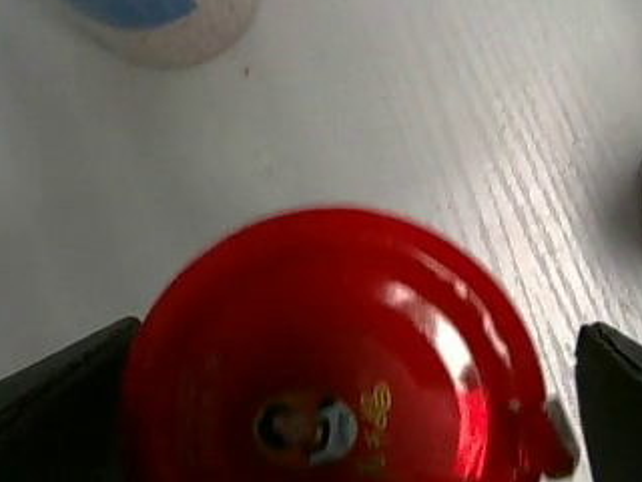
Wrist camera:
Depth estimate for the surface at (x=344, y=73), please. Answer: 25.9 centimetres, roughly.
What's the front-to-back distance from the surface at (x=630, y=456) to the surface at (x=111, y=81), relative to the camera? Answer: 15.2 centimetres farther.
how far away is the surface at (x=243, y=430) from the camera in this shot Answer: Roughly 11.8 centimetres from the viewpoint.
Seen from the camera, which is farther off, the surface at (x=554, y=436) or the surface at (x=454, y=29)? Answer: The farther one is the surface at (x=454, y=29).
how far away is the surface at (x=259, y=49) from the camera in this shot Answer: The depth is 26.1 centimetres.
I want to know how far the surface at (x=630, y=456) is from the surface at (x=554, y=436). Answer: That's roughly 1.2 centimetres.
